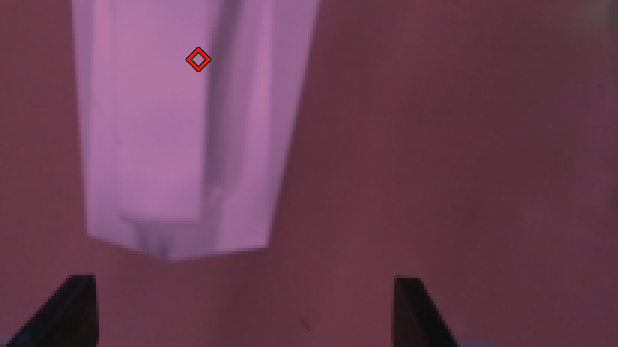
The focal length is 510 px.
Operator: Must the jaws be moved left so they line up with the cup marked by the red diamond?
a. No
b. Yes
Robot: b
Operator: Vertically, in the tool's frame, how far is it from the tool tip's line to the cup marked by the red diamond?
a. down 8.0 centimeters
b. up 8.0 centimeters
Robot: b
